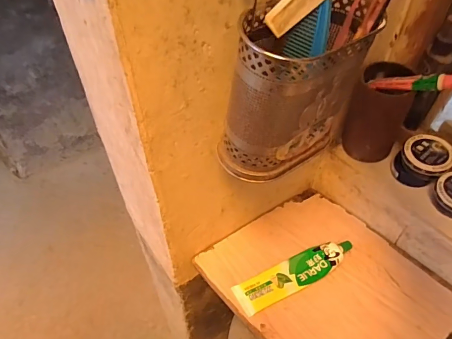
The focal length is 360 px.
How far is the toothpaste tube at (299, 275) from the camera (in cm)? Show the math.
Edge pixels: (238, 304), (352, 246)
True size ≈ 20.6 cm
Apparent size = sqrt((352 - 238)^2 + (304 - 246)^2) = 128 px
Depth = focal length * true size / apparent size = 360 * 20.6 / 128 = 57.9 cm
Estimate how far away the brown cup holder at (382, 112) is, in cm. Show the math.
Edge pixels: (397, 63), (357, 160)
True size ≈ 16.9 cm
Apparent size = sqrt((397 - 357)^2 + (160 - 63)^2) = 105 px
Depth = focal length * true size / apparent size = 360 * 16.9 / 105 = 57.9 cm
